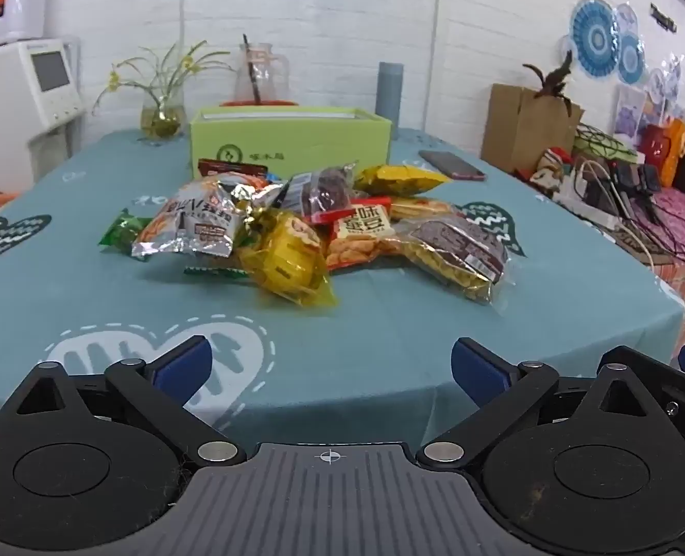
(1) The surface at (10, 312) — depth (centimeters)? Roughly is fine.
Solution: about 23 centimeters
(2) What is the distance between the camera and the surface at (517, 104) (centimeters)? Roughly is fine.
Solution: about 91 centimeters
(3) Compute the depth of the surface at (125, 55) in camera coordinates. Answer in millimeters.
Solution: about 733 millimeters
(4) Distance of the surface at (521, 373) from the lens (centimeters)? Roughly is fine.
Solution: about 10 centimeters
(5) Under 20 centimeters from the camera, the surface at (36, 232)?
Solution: no
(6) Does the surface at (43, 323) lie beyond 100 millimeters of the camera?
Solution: yes
